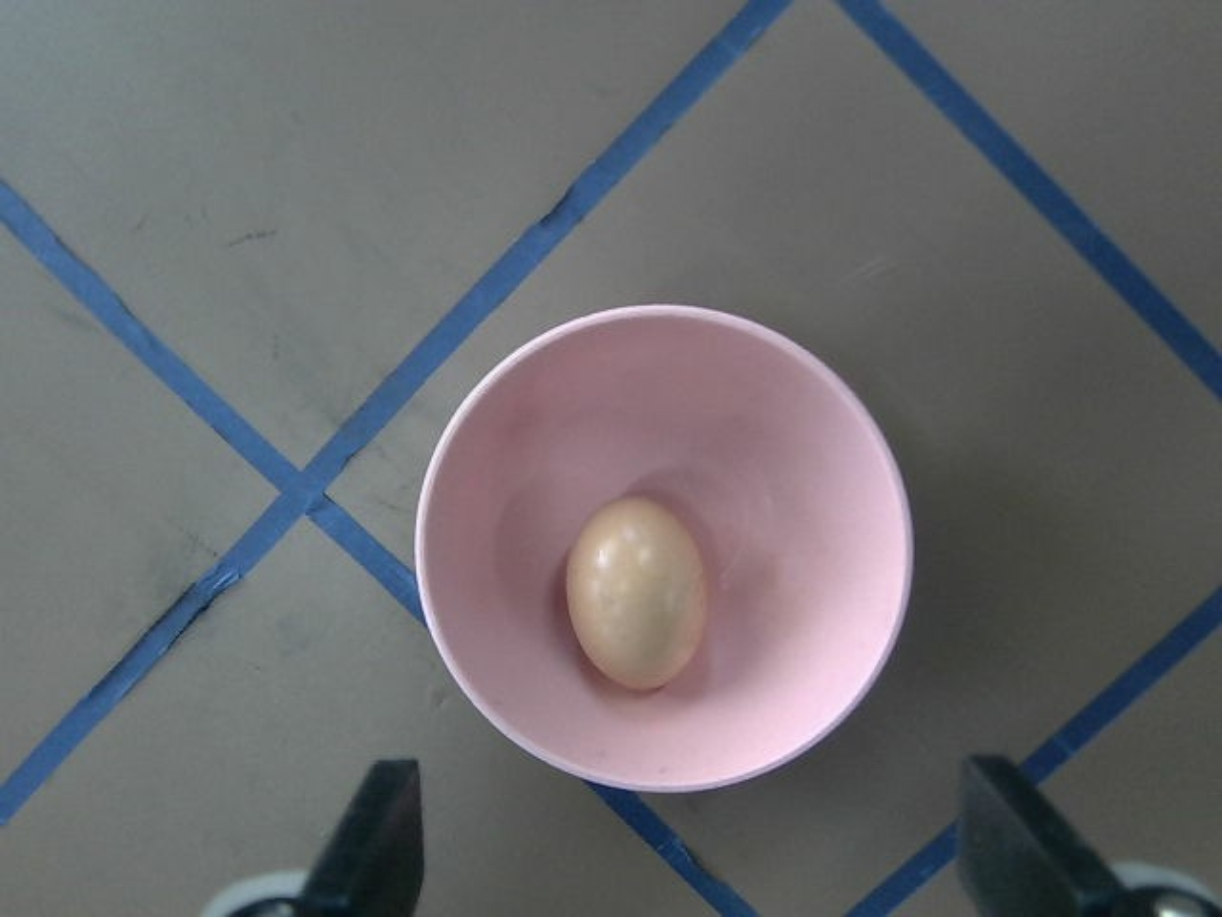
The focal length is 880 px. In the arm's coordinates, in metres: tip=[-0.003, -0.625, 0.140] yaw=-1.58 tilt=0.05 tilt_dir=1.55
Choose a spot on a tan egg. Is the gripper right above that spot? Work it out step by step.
Tan egg: at (634, 581)
Spot straight below the gripper: (675, 621)
Error right in the picture: about -0.011 m
Error up in the picture: about 0.012 m
Picture right, in the arm's axes = (cos(yaw), sin(yaw)) = (cos(-1.58), sin(-1.58)) = (-0.009, -1.000)
Picture up, in the arm's axes = (-sin(yaw), cos(yaw)) = (1.000, -0.009)
Move = error right * picture right + error up * picture up = -0.011 * (-0.009, -1.000) + 0.012 * (1.000, -0.009) = (0.012, 0.011) m
Target = tip + move = (-0.003, -0.625) + (0.012, 0.011) = (0.009, -0.614) m
Length of the move = sqrt(0.012^2 + 0.011^2) = 0.016 m
Lined up (within 0.02 m)? 0.016 < 0.02, so yes
